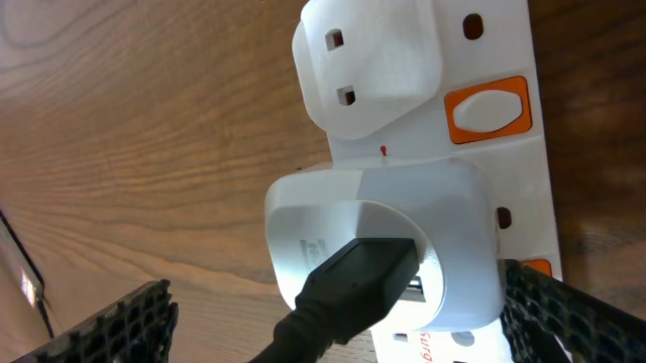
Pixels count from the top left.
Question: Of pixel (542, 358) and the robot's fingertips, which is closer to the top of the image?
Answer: the robot's fingertips

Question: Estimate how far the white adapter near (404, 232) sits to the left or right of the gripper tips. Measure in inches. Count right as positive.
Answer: +0.8

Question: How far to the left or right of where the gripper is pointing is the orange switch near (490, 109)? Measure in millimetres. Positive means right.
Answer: +48

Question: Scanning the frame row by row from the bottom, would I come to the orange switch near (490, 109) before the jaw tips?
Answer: no

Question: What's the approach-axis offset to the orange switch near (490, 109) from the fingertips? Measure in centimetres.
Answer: 2.0

